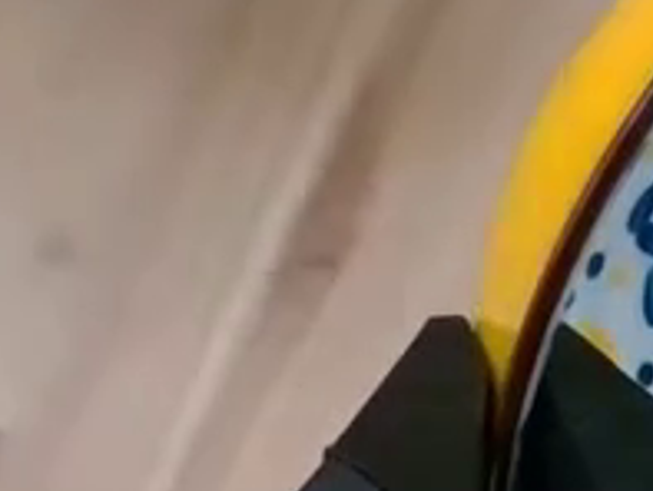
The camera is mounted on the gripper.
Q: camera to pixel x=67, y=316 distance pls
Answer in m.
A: about 0.281 metres
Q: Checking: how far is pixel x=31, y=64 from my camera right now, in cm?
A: about 25.9 centimetres
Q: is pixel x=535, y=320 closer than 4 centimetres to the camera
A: no
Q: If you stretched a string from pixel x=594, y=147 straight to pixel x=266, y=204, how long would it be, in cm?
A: about 19.6 centimetres
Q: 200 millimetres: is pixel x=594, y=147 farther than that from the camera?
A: no
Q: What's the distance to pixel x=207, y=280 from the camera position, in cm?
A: about 28.5 centimetres
